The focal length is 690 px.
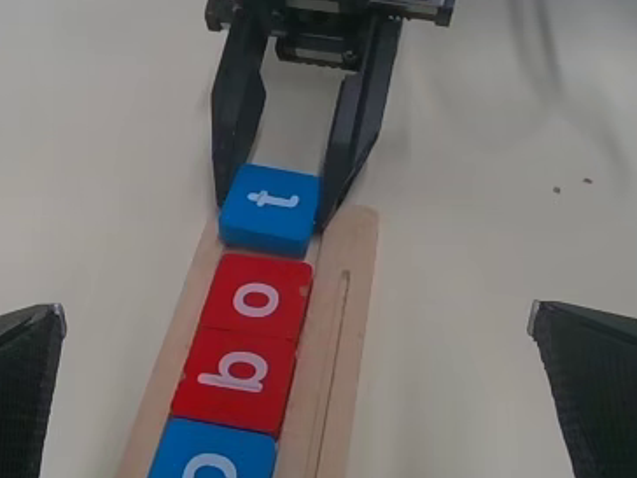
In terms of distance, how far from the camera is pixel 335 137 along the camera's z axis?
24.4 centimetres

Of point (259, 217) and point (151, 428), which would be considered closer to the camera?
point (151, 428)

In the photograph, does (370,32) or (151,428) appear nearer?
(151,428)

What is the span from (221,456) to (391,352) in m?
0.063

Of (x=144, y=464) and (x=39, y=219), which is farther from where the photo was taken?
(x=39, y=219)

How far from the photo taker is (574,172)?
10.60 inches

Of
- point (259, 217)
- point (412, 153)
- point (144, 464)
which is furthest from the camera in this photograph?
point (412, 153)

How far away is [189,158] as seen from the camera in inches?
10.83

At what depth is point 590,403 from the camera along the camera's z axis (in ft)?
0.302

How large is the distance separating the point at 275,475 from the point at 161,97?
18.6 cm

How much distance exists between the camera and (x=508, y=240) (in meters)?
0.244

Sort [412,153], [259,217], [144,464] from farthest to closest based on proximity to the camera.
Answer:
[412,153], [259,217], [144,464]

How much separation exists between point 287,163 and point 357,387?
10.4 centimetres

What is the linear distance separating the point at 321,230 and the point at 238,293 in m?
0.041

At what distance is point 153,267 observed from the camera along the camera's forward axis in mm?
237

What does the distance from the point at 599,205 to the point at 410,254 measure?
72 mm

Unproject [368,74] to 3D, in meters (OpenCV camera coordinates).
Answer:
(0.017, -0.058, 0.250)

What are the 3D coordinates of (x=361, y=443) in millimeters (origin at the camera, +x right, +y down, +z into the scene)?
(11, 57, 192)

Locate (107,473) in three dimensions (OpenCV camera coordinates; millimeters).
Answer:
(-59, 65, 184)

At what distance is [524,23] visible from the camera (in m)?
0.341

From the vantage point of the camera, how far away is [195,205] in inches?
10.13

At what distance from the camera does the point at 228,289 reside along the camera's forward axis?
21.8cm

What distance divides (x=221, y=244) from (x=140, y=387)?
2.34 inches
